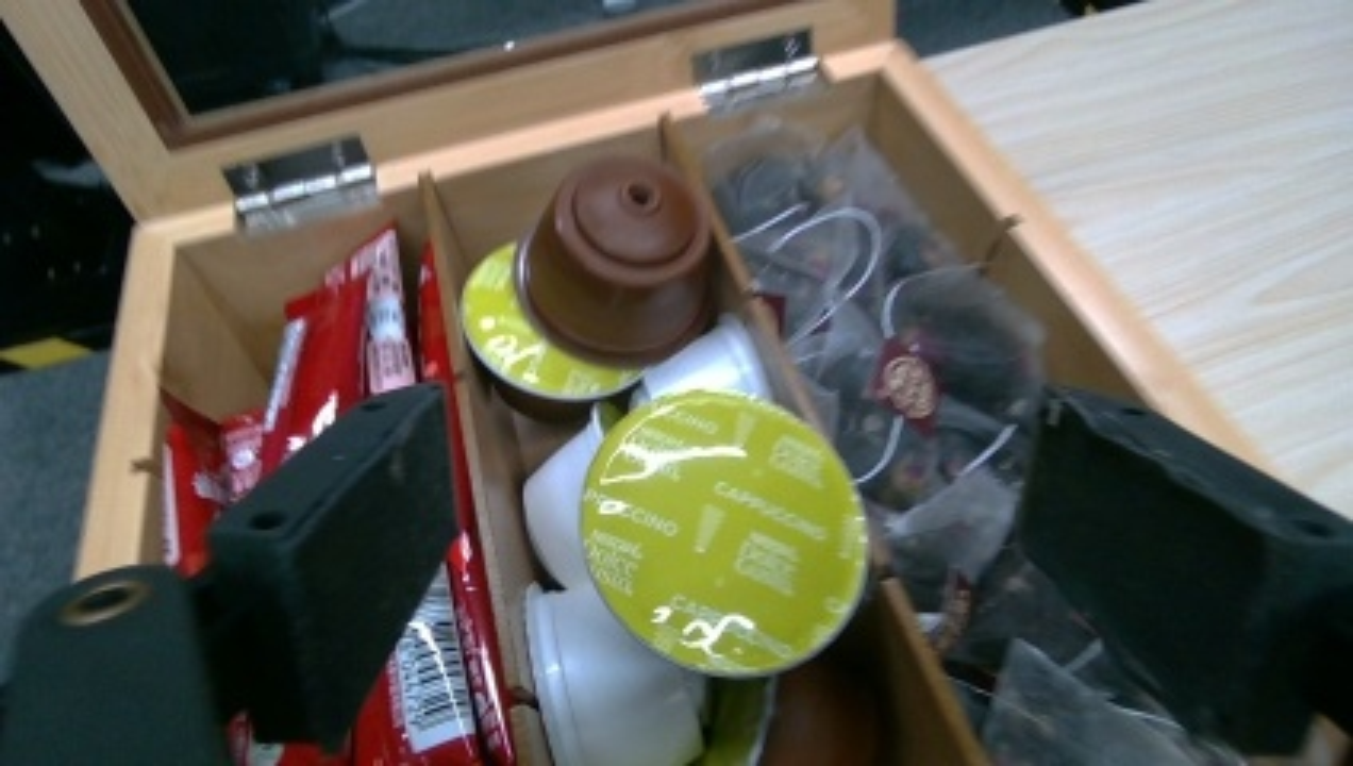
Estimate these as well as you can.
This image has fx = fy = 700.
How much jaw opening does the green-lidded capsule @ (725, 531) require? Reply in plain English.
The green-lidded capsule @ (725, 531) measures 5.3 cm across.

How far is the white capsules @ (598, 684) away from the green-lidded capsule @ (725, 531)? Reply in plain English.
Straight-line distance, the white capsules @ (598, 684) to the green-lidded capsule @ (725, 531): 4.3 cm.

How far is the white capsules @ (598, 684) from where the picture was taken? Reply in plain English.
Along the camera's viewing axis, the white capsules @ (598, 684) is 13.6 cm out.

